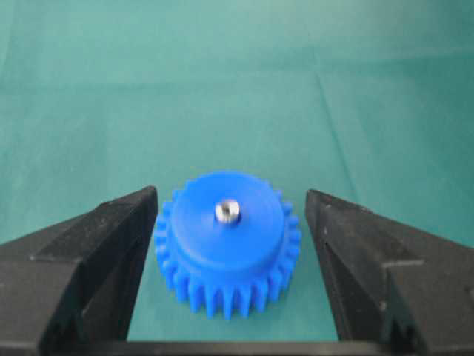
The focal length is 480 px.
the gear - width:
7.8cm
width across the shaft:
1.2cm
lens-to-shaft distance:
24.5cm
